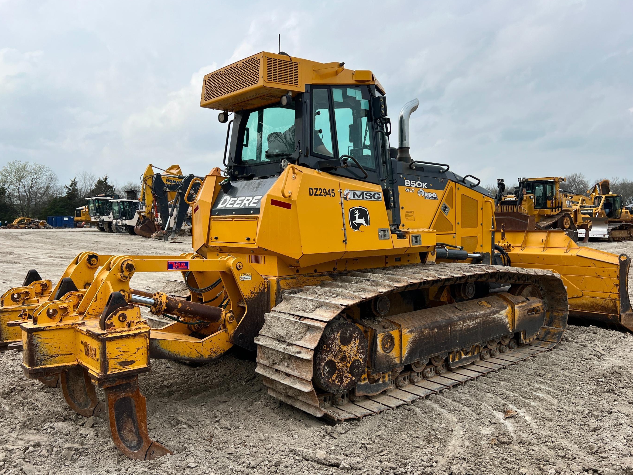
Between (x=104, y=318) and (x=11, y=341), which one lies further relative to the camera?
(x=11, y=341)

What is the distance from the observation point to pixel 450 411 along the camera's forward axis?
14.8 ft

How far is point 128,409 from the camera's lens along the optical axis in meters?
3.54

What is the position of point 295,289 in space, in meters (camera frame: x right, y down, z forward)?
(-0.20, 0.49, 4.73)

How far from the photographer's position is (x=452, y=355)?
5559mm

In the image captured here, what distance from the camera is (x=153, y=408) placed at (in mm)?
4403

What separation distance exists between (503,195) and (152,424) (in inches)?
713

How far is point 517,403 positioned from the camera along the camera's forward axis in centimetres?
471

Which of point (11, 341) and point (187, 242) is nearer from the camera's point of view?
point (11, 341)

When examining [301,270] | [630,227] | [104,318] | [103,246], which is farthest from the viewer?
[630,227]

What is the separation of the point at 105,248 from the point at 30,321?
1977cm

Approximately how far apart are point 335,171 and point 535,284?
11.7 feet

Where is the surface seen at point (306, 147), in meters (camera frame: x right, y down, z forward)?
(-0.10, -0.87, 4.86)

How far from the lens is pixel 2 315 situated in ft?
14.0

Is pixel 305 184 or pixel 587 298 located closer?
pixel 305 184

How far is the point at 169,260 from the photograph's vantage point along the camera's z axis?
437 centimetres

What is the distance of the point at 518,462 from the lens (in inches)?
141

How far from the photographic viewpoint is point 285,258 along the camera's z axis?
4.63m

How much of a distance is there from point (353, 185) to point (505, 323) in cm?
275

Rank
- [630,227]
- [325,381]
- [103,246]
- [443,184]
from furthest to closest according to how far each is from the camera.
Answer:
[630,227]
[103,246]
[443,184]
[325,381]

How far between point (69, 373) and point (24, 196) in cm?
7529

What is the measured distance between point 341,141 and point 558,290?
4013 millimetres

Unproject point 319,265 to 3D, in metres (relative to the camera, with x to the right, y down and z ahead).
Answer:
(0.03, 0.28, 5.00)
